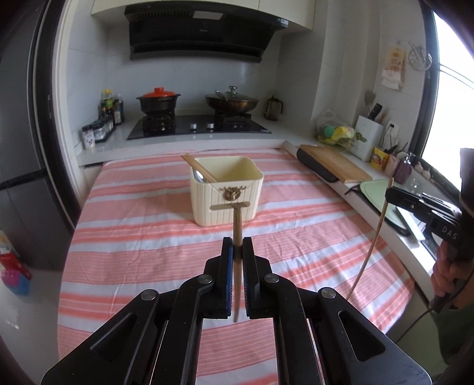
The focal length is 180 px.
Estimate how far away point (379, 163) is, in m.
0.794
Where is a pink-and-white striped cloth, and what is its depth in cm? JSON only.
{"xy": [137, 238], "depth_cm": 37.6}
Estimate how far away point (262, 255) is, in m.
0.389
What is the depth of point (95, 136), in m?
0.659
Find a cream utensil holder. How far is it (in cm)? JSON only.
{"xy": [237, 174], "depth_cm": 51.4}
